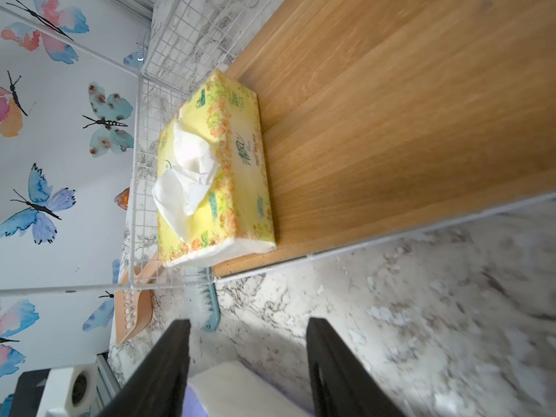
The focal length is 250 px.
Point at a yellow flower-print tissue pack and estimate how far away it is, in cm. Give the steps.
Pixel: (187, 193)
Opposite edges: (157, 175), (264, 161)
Size in the image = √((264 - 157)² + (175 - 161)²) = 108 px
True size ≈ 7.8 cm
Distance = focal length · true size / size in the image = 250 · 7.8 / 108 = 18.1 cm
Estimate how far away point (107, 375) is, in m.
0.449
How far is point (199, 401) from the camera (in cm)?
15.1
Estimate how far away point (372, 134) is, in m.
0.135
